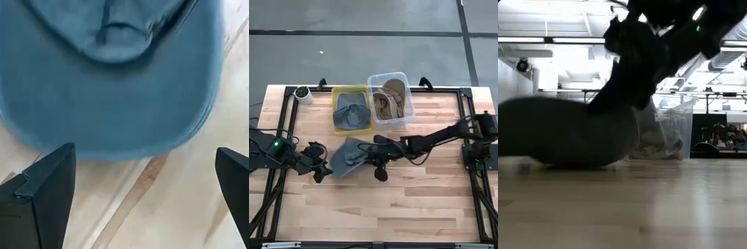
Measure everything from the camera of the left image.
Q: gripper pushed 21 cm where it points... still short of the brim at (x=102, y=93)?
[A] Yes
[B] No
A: [B]
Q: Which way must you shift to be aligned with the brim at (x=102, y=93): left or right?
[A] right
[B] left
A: [B]
